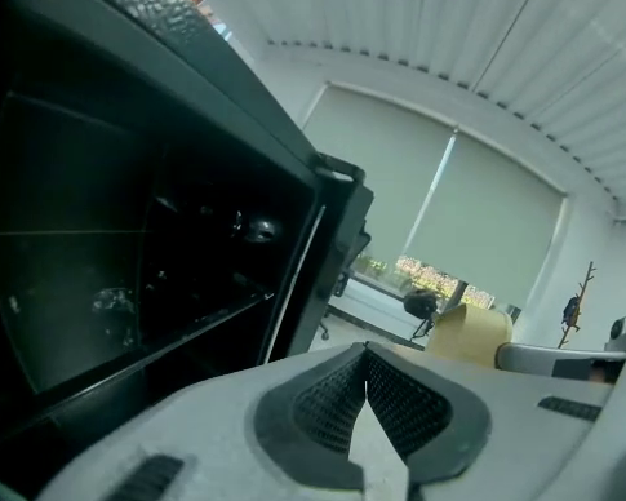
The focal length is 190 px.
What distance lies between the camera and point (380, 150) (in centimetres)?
197.3

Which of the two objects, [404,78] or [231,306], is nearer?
[231,306]

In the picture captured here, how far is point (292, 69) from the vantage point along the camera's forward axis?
2.064 metres

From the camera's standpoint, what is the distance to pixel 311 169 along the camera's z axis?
186 millimetres

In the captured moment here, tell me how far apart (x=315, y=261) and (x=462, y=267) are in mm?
2253

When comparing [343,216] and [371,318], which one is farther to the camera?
[371,318]

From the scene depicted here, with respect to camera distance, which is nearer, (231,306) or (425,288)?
(231,306)

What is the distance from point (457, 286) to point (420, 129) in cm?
189.4

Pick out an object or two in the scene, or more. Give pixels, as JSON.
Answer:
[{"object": "fridge", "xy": [120, 253]}]

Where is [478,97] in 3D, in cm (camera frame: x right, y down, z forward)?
(170.7, -172.1, 129.3)

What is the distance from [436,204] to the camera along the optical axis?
1.813 meters

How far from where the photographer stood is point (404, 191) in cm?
192.5

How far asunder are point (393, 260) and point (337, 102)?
2074mm

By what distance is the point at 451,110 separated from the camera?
148.5cm

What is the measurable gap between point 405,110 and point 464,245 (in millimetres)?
1754

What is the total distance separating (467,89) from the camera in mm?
1312

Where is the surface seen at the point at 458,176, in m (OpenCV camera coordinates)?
(1.584, -0.844, 1.690)

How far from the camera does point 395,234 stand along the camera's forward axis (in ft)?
6.570
